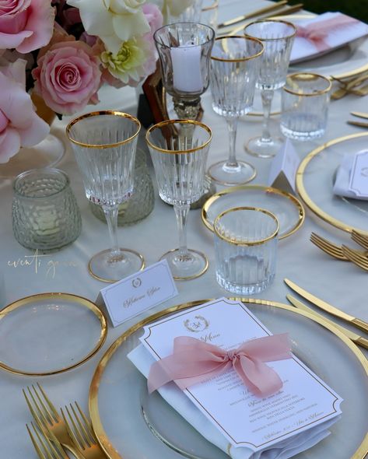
the menu card at pixel 231,390 vs the pink satin ribbon at pixel 219,362 (larger)	The menu card
true width of the menu card at pixel 231,390	112 mm
the pink satin ribbon at pixel 219,362 camera distance	1090 mm
the menu card at pixel 231,390 to the crystal stemware at pixel 108,180 dist	308 mm
